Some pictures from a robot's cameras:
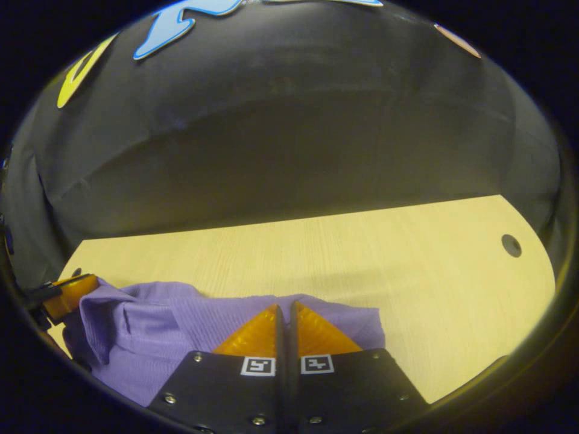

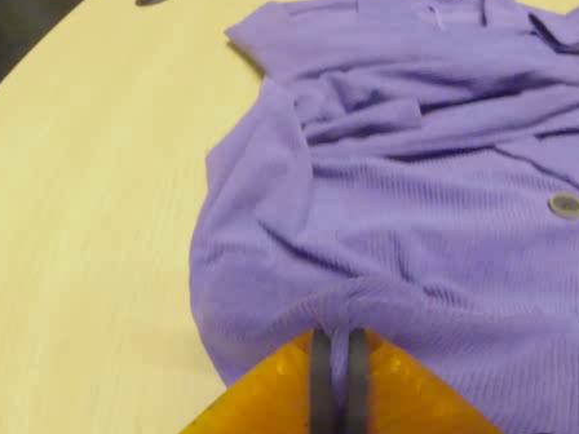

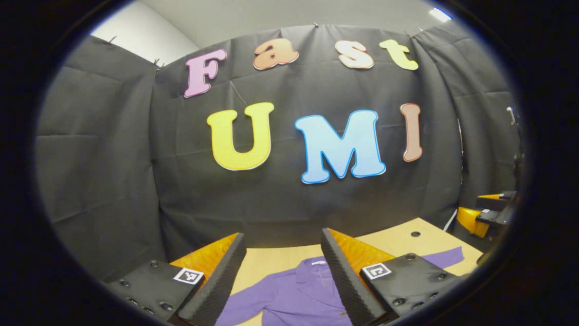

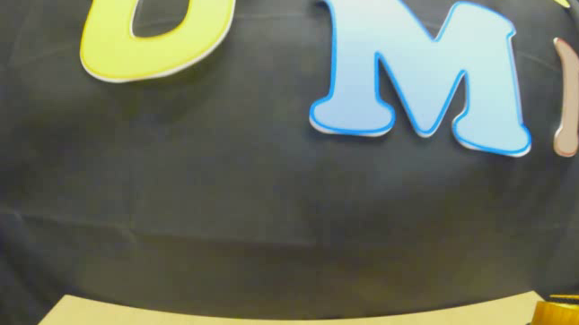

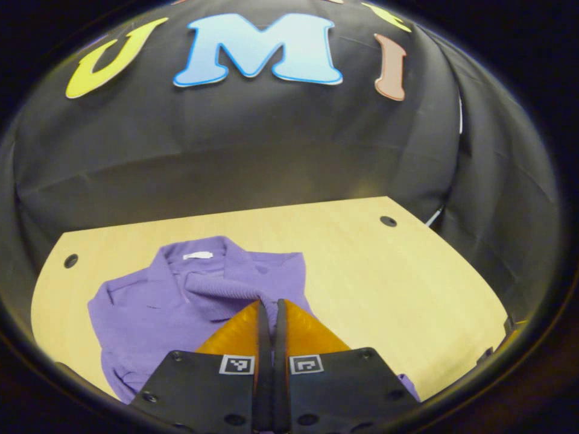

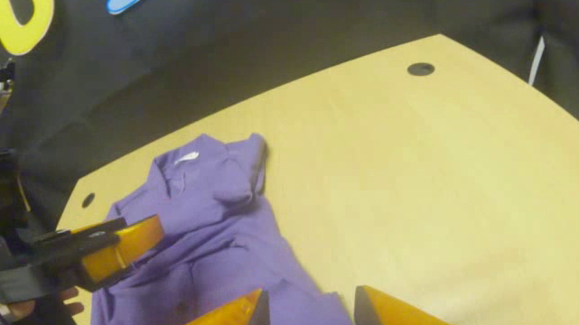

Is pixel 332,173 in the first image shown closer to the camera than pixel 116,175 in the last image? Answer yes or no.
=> Yes.
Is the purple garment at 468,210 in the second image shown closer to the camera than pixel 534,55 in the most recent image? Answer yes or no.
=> Yes.
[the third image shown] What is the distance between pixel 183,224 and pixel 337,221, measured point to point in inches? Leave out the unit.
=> 36
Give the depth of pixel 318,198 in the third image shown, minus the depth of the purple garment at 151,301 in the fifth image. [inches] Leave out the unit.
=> 21
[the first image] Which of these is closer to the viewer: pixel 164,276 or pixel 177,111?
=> pixel 177,111
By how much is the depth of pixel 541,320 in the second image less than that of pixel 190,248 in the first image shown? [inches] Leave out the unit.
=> 4
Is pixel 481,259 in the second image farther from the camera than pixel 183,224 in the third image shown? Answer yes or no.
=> No.
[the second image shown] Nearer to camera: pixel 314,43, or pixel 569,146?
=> pixel 569,146
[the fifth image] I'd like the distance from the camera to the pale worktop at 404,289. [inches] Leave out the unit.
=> 12
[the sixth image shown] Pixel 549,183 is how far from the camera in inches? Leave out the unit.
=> 9
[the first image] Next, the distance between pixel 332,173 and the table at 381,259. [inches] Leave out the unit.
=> 6
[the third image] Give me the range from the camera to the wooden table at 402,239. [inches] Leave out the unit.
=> 24
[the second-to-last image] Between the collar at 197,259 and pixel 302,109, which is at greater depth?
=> pixel 302,109
